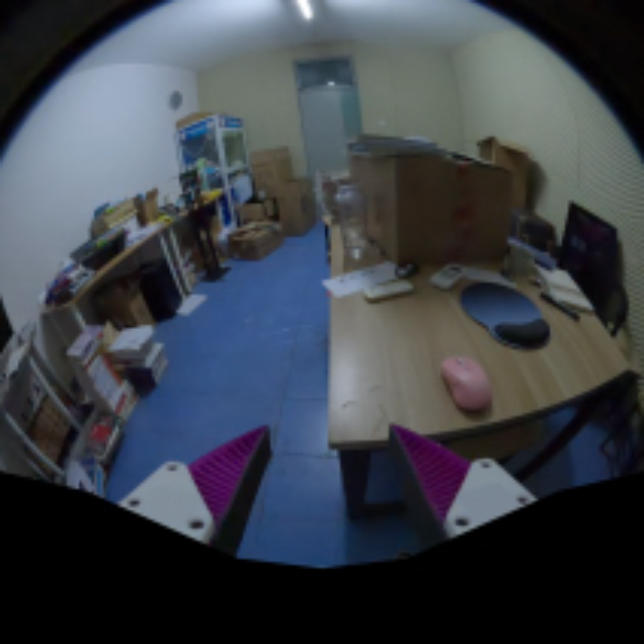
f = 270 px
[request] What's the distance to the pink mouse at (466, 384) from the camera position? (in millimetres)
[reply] The pink mouse at (466, 384) sits about 336 millimetres away.
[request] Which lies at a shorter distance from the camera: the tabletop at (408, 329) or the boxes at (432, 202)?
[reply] Pretty sure it's the tabletop.
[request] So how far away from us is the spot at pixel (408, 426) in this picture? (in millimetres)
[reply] Its depth is about 333 millimetres.
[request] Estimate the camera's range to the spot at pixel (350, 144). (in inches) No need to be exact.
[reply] It's roughly 23 inches from the lens.
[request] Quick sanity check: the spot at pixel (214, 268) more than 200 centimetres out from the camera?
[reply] Yep
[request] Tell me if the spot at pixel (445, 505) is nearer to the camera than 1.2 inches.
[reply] Nope
